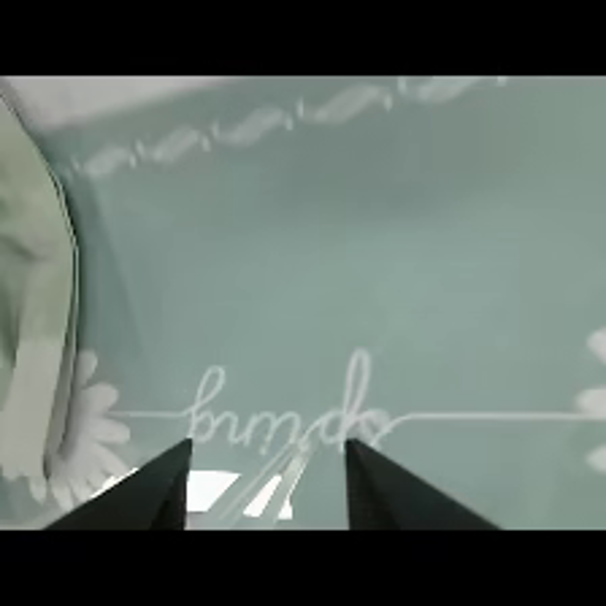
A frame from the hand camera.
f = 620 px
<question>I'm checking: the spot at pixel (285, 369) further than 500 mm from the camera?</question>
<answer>No</answer>
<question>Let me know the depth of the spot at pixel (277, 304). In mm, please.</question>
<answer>About 241 mm</answer>
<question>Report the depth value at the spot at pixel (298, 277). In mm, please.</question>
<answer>About 234 mm</answer>
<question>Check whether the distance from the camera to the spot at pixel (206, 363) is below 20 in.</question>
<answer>Yes</answer>
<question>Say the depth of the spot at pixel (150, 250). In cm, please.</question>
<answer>About 26.5 cm</answer>
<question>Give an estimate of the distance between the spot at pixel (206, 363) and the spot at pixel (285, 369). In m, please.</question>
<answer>About 0.038 m</answer>
